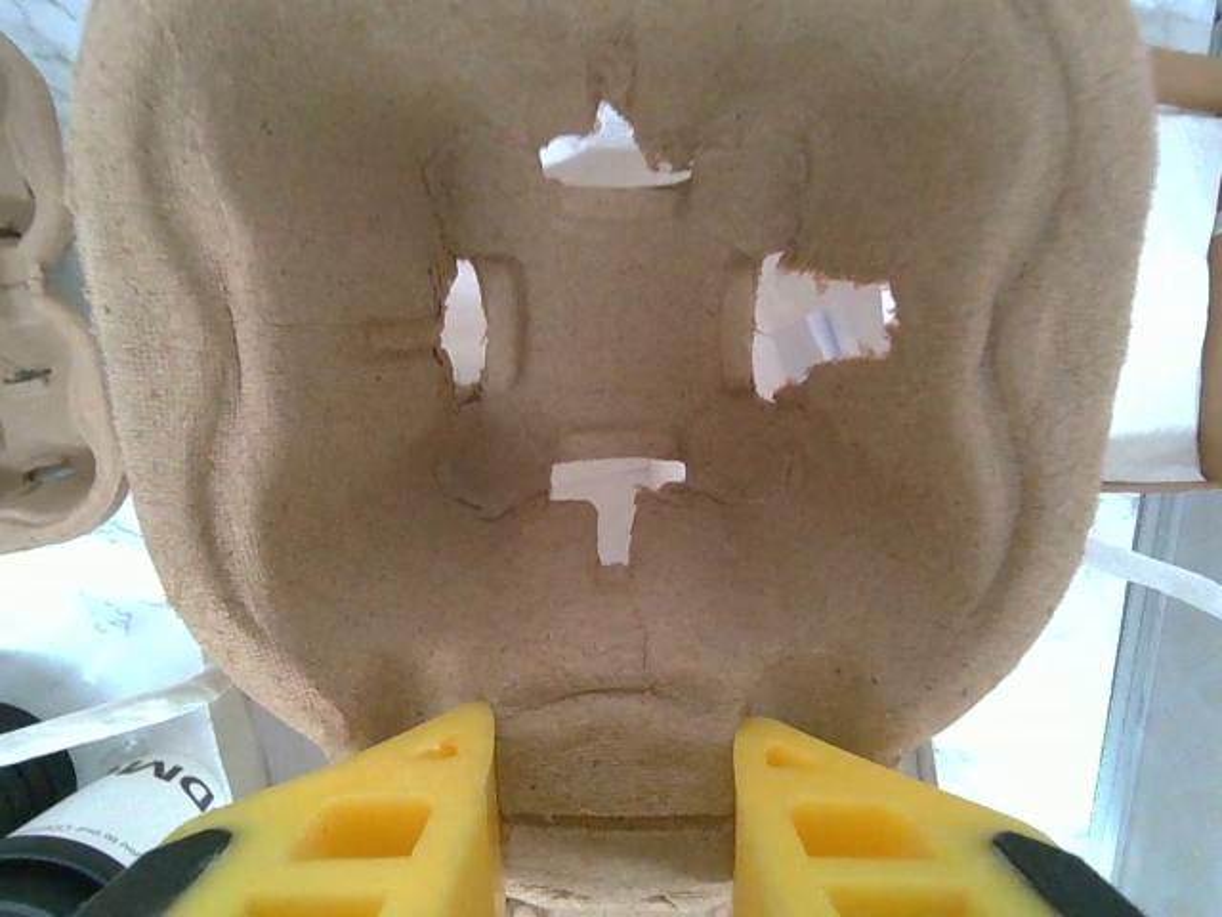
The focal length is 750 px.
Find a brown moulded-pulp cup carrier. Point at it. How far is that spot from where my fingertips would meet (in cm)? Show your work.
Where the fingertips would meet: pixel (615, 755), depth ≈ 9.3 cm
Brown moulded-pulp cup carrier: pixel (611, 383), depth ≈ 12.0 cm
Forward = object depth − fingertip depth = 12.0 − 9.3 = 2.7 cm
Right of the fingertips ≈ 0.0 cm
Down from the fingertips ≈ -4.9 cm
Total distance = √(forward² + right² + down²) = √(2.7² + 0.0² + (-4.9)²) = 5.6 cm
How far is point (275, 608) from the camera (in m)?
0.09
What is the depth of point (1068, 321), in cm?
7.6
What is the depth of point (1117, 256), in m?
0.07
